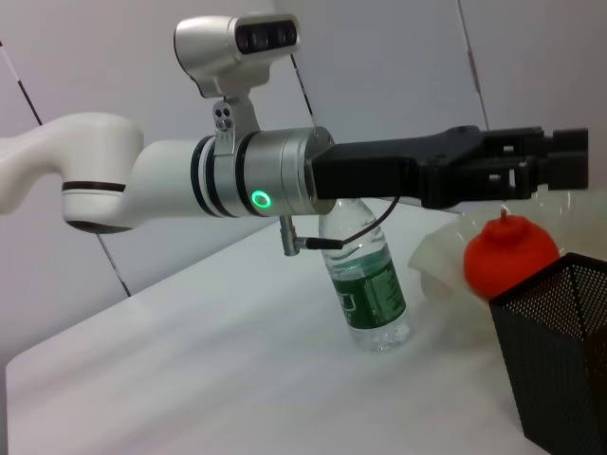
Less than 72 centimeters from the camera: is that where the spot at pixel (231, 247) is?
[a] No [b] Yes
a
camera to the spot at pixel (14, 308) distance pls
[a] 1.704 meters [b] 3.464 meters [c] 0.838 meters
c
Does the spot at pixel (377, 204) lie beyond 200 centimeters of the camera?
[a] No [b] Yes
a
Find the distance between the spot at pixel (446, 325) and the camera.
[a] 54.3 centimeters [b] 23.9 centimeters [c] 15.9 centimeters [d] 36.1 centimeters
a
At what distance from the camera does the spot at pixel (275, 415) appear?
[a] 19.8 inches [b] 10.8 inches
a
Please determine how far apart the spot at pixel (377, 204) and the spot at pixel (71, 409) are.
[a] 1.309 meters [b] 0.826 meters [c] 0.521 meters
c
